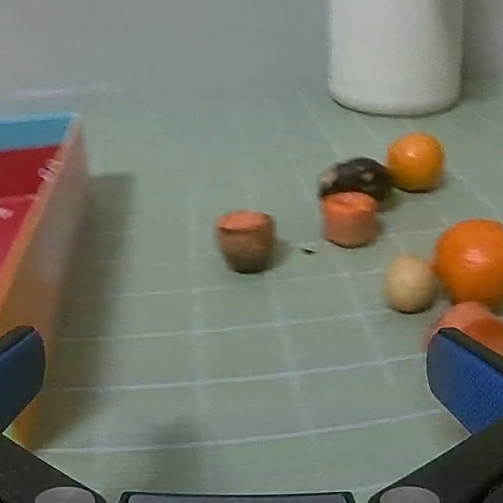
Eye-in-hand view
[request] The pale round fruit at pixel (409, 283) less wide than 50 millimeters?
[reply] Yes.
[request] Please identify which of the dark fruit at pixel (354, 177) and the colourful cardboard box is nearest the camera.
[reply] The colourful cardboard box.
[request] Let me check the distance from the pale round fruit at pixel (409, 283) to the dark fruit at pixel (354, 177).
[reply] 93 millimeters.
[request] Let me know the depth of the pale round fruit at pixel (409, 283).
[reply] 244 millimeters.
